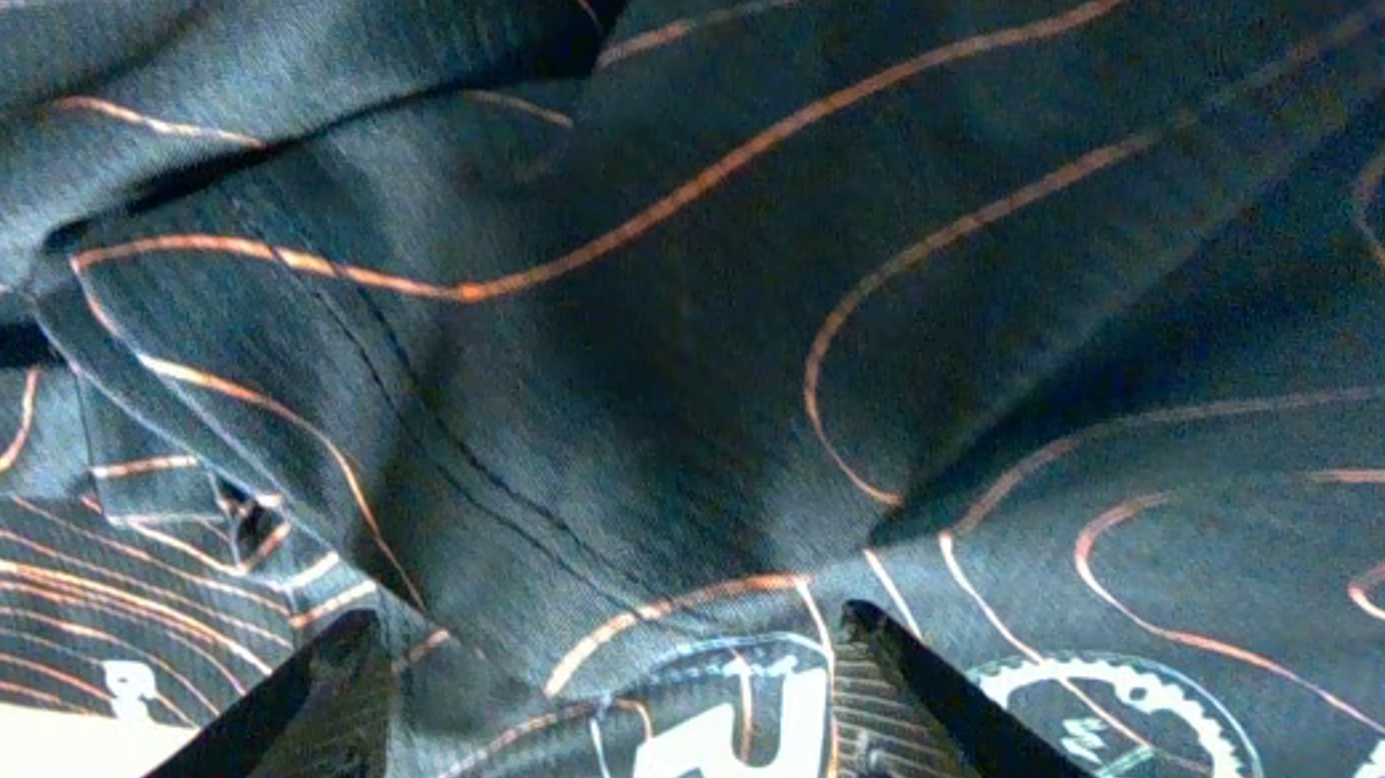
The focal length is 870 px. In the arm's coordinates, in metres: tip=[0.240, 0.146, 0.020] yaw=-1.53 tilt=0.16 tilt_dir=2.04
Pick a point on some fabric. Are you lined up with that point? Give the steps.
Fabric: at (579, 273)
Where the gripper would land: (638, 498)
Offset right in the image ~ -0.006 m
Offset up in the image ~ 0.038 m
Image right, in the arm's axes = (cos(yaw), sin(yaw)) = (cos(-1.53), sin(-1.53)) = (0.041, -0.999)
Image up, in the arm's axes = (-sin(yaw), cos(yaw)) = (0.999, 0.041)
Move = offset right * image right + offset up * image up = -0.006 * (0.041, -0.999) + 0.038 * (0.999, 0.041) = (0.038, 0.008) m
New position = tip + move = (0.240, 0.146) + (0.038, 0.008) = (0.278, 0.154) m
Distance to move = sqrt(0.038**2 + 0.008**2) = 0.039 m
Lined up (within 0.02 m)? 0.039 >= 0.02, so no
